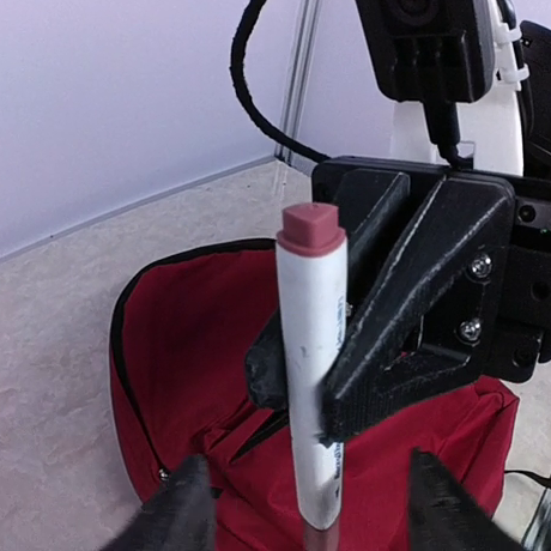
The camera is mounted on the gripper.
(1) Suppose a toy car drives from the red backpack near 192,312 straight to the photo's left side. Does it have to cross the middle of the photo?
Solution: no
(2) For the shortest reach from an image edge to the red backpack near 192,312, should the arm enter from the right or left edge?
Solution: left
